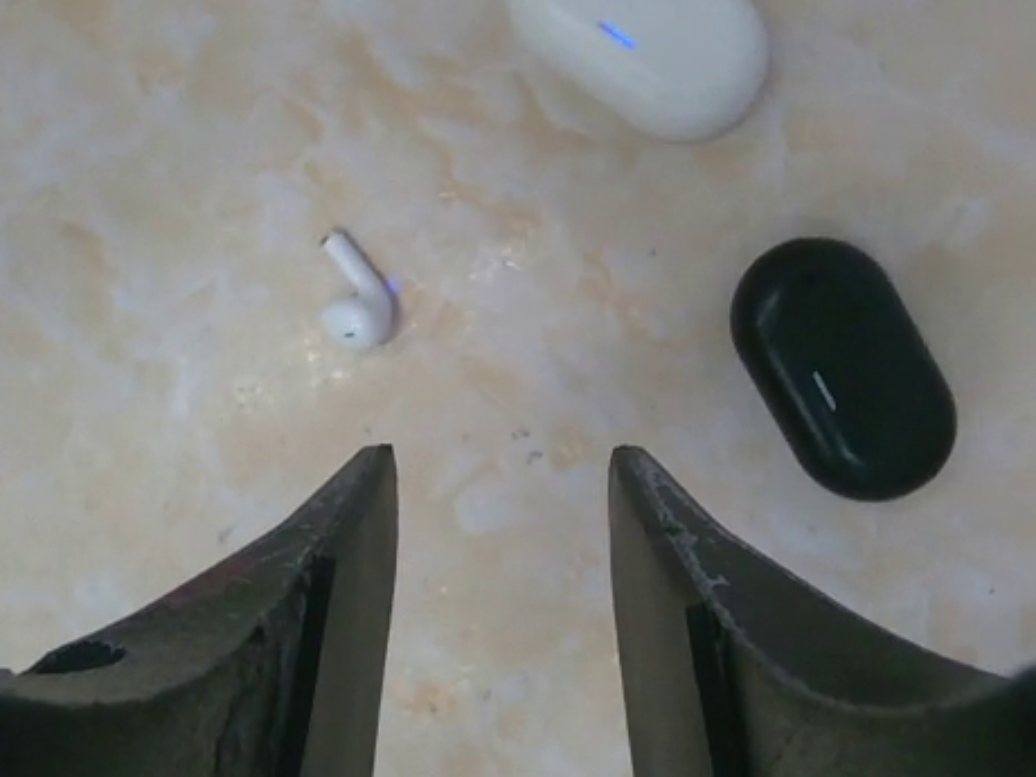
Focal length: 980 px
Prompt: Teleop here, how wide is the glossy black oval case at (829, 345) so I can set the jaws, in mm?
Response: Around 38 mm, I'd say.

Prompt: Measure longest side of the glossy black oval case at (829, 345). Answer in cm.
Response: It measures roughly 6.6 cm.

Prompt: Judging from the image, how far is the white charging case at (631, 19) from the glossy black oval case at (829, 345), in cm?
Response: 8.8 cm

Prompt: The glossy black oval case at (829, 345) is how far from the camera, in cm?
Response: Around 22.6 cm.

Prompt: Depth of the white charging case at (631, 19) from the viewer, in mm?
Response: Close to 225 mm.

